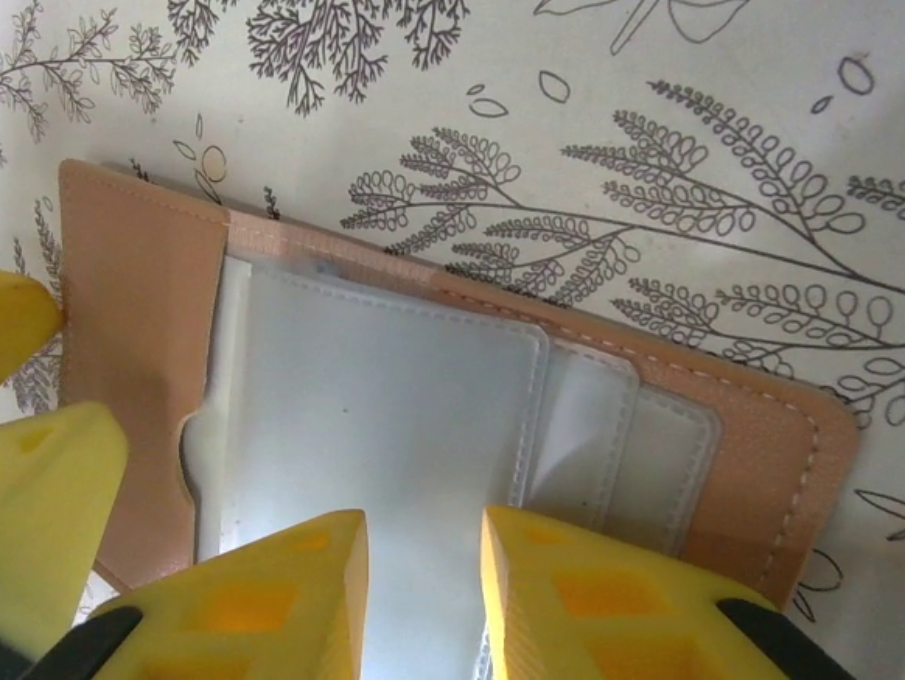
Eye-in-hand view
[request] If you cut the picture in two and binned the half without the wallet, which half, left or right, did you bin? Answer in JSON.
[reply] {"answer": "right"}
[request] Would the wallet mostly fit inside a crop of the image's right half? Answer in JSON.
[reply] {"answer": "no"}
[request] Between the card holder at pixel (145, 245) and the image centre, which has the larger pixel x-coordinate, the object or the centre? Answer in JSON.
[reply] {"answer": "the centre"}
